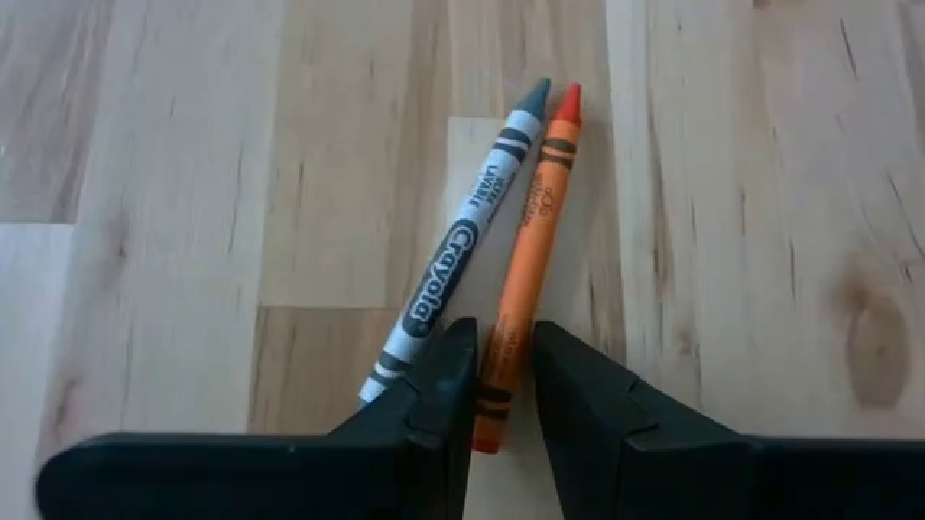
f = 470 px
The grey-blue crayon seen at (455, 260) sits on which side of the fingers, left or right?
Left.

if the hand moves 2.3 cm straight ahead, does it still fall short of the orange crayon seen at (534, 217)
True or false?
False.

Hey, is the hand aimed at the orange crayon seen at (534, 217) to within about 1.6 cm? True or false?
False.

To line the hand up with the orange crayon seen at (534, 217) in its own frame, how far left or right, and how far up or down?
Right 0.6 cm, up 2.8 cm.

